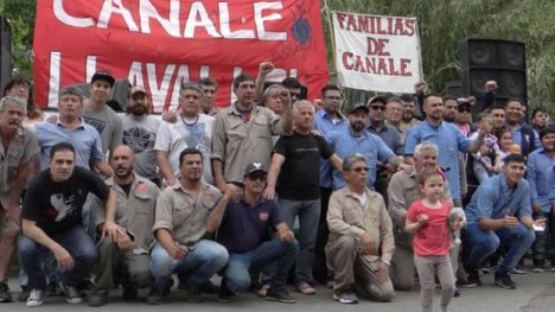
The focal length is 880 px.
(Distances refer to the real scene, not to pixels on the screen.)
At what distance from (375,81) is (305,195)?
3676 mm

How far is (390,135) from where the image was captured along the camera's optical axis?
9.49m

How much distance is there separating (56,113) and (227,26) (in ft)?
8.96

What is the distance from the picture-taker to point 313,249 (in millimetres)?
8461

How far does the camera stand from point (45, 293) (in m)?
7.67

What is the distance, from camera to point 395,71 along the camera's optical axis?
1171cm

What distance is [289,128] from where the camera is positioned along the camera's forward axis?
815 centimetres

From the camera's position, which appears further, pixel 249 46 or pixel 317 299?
pixel 249 46

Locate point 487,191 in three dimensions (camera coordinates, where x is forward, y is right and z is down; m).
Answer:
(8.89, 2.13, 0.36)

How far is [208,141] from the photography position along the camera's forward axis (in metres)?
8.49

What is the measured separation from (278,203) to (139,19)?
370 centimetres

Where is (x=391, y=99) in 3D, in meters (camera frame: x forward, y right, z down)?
(9.93, 1.29, -0.64)

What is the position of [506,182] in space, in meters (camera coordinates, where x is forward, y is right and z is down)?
(8.91, 2.33, 0.26)

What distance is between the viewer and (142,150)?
8.49 meters

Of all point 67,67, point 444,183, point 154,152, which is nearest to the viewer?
point 444,183

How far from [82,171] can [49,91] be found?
9.77ft

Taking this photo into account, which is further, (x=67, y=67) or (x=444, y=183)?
(x=67, y=67)

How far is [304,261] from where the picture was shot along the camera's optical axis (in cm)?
840

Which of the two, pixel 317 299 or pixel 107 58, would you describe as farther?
pixel 107 58

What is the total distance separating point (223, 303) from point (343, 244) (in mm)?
1184

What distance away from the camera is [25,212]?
741cm

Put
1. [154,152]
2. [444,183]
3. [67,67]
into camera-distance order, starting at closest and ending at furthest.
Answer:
[444,183] < [154,152] < [67,67]

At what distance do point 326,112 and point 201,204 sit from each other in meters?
1.99
